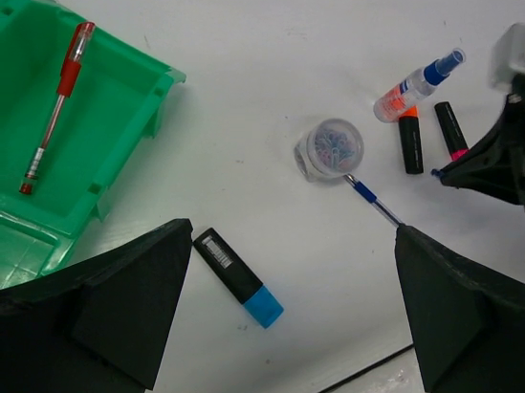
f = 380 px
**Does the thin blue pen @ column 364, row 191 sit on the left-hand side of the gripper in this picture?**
No.

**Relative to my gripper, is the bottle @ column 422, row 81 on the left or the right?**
right

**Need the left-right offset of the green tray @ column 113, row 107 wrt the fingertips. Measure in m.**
0.174 to the left

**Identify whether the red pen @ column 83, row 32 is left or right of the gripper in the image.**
left

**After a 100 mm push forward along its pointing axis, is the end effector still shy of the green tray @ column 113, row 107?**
Yes.

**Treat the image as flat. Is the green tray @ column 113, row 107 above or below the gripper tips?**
Above.

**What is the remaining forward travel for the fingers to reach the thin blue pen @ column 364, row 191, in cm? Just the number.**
18.7

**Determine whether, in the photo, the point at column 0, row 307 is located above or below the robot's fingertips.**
Below.

